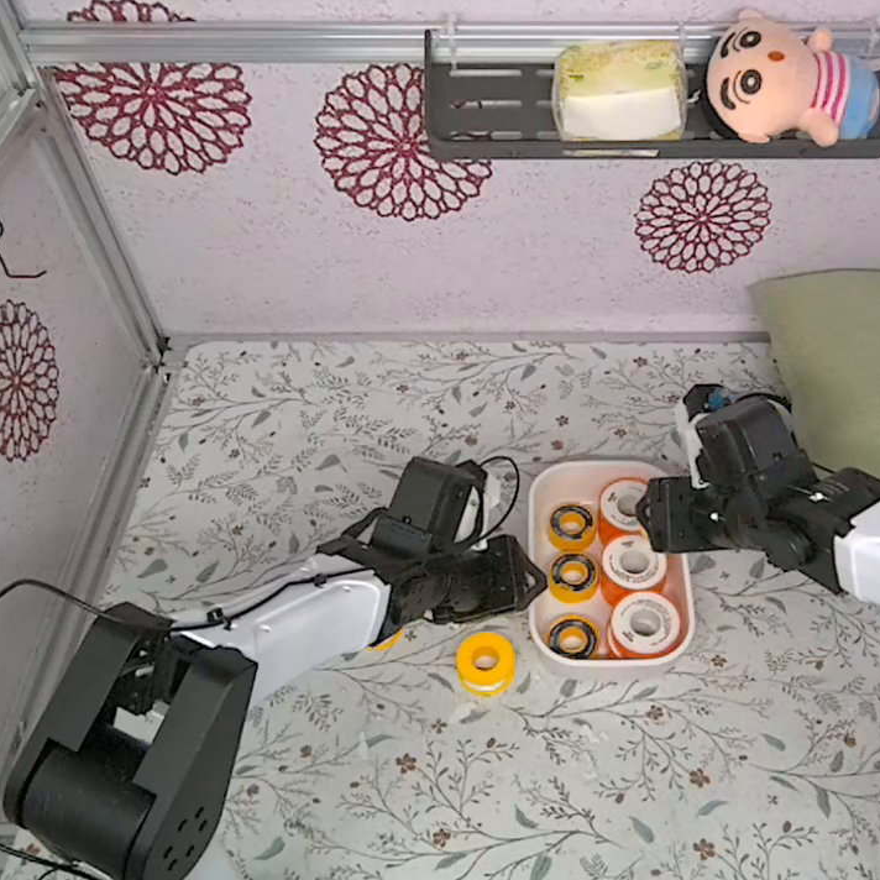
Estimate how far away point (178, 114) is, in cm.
102.7
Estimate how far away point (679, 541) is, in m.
0.799
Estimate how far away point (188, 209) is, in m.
1.119
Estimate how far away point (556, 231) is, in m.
1.167
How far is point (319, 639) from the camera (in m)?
0.598
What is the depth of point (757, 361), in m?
1.223
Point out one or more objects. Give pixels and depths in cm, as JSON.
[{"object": "yellow-green sponge pack", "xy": [605, 92], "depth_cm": 92.4}, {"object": "cartoon boy plush doll", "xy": [763, 80], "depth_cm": 85.9}]
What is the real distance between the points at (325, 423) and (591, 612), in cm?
42.3
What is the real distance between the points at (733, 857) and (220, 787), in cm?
51.6
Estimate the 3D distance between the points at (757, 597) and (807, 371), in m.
0.274
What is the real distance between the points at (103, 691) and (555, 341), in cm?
84.1
